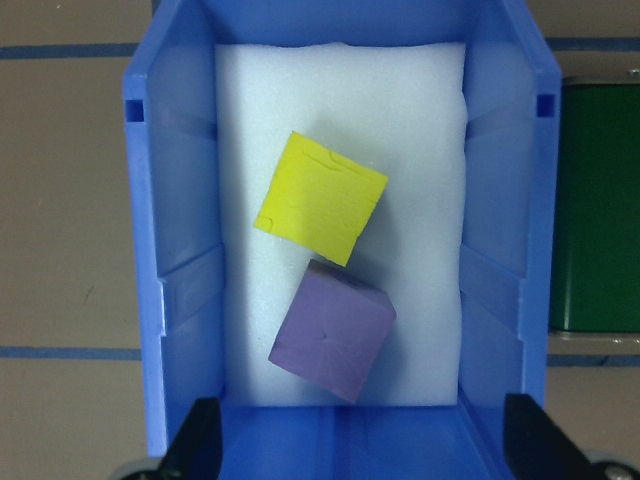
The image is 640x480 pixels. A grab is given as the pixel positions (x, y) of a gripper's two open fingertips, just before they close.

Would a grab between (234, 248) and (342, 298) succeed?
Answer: No

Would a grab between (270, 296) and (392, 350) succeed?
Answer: Yes

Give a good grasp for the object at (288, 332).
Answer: [[275, 298], [388, 348]]

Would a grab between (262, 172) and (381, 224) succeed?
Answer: Yes

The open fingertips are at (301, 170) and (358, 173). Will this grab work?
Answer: No

